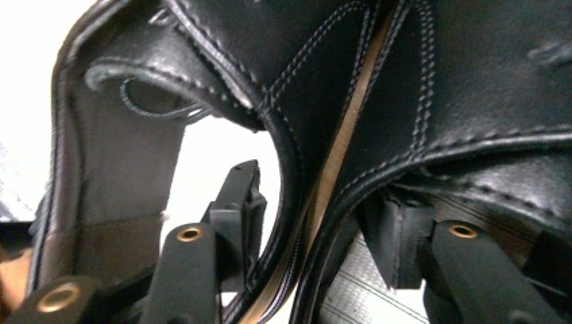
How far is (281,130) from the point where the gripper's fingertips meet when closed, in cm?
4.2

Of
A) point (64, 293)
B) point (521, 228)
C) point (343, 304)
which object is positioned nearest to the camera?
point (64, 293)

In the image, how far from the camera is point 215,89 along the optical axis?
70mm

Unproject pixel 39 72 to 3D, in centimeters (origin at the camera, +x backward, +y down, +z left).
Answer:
(-21.2, -6.5, 17.9)

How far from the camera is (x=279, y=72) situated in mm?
89

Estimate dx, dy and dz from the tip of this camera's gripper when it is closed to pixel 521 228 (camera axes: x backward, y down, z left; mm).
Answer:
(-4, 20, -86)

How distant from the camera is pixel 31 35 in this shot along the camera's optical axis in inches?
8.38

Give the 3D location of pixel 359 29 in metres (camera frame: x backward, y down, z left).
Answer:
(-0.122, -0.055, -0.031)

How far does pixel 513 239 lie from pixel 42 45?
30.3 cm

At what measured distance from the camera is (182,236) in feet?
0.226

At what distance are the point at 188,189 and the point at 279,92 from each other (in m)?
0.117

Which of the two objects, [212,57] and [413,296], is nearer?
[212,57]

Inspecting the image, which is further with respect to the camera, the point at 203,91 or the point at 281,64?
the point at 281,64

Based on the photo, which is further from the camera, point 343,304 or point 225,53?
point 343,304

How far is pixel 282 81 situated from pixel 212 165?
98mm

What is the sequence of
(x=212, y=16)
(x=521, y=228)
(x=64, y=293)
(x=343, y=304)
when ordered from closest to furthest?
(x=64, y=293), (x=212, y=16), (x=521, y=228), (x=343, y=304)

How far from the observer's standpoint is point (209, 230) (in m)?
0.070

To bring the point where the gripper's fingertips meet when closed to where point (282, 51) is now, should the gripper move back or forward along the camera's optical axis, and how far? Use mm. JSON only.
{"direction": "back", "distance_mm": 22}

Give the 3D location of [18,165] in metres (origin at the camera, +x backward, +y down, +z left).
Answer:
(-0.221, 0.003, 0.203)

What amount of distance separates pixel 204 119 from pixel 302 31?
97 mm

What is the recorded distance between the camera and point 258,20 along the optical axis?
8.6 centimetres

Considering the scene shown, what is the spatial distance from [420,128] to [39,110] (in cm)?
25.7

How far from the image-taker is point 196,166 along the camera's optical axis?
0.581ft

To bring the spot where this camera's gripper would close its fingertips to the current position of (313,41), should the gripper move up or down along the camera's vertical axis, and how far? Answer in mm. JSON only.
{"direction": "up", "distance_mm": 47}

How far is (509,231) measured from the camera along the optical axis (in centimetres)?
11.4

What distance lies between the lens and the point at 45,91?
21.1 cm
